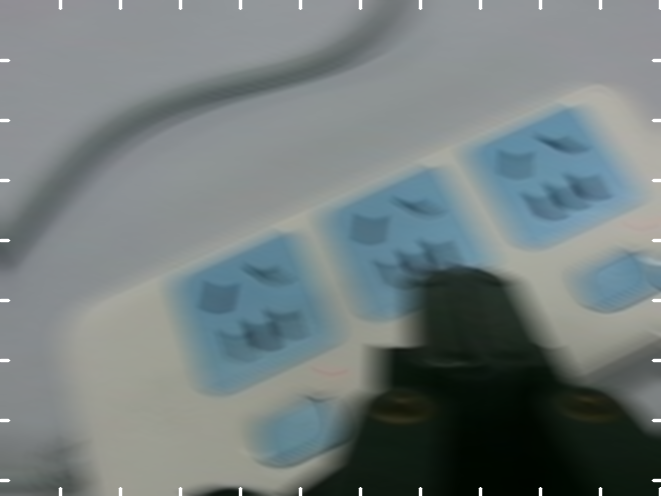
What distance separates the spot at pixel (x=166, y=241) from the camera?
199 millimeters
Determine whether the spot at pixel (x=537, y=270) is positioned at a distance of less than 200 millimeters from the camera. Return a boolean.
True
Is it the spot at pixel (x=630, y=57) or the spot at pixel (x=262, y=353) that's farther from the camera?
The spot at pixel (x=630, y=57)
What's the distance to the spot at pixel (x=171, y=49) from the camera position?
236 millimeters
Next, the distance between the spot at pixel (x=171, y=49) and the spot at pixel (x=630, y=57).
170 millimeters
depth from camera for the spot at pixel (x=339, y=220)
154 millimeters
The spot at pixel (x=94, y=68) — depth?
239 millimeters
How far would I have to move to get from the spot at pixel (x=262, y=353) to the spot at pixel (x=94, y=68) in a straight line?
153 millimeters
